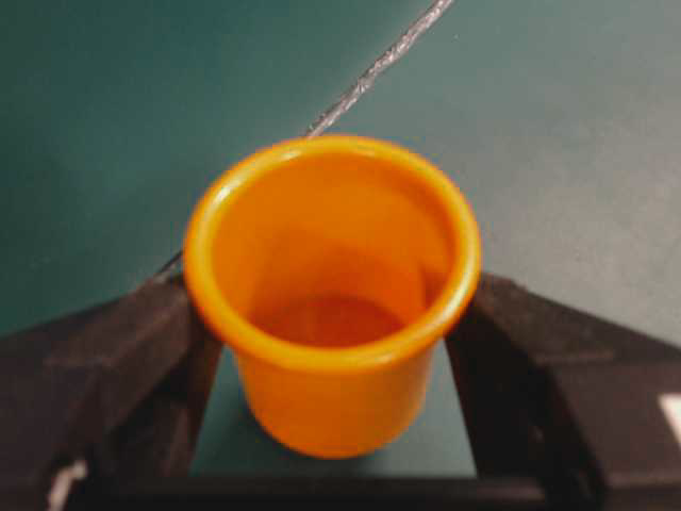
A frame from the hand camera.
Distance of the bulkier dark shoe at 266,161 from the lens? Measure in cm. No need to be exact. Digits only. No bulkier dark shoe in this image
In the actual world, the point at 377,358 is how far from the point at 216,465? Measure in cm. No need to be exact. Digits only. 8
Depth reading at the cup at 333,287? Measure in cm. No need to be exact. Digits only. 17
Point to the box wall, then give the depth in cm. Not in the image
